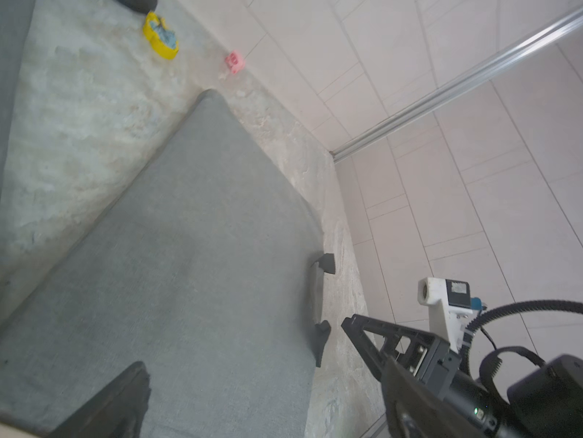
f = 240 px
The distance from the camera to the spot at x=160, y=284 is 23 centimeters.
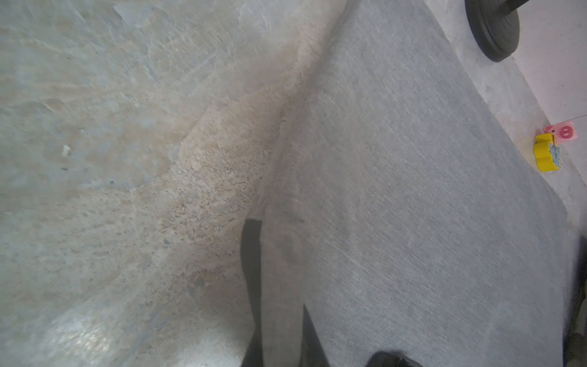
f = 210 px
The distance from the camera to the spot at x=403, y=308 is 13 centimeters.
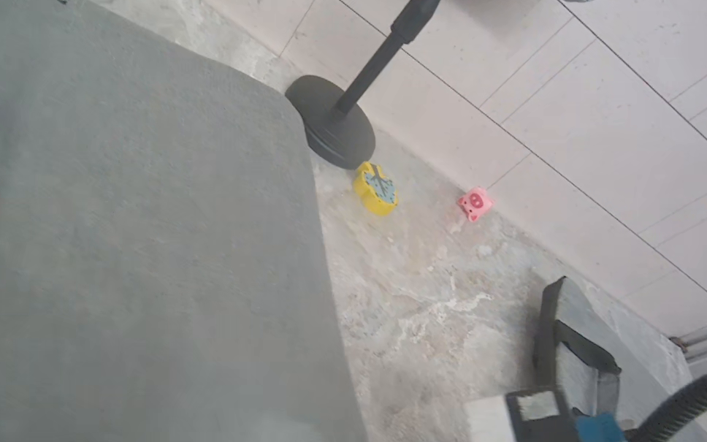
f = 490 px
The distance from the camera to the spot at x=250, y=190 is 37 centimeters.
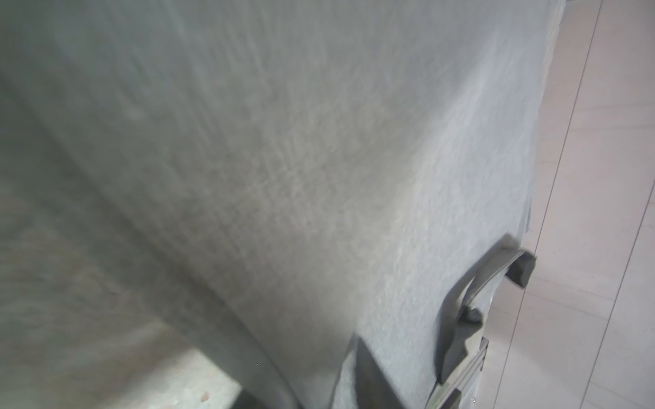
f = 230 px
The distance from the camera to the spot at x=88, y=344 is 7 centimeters.
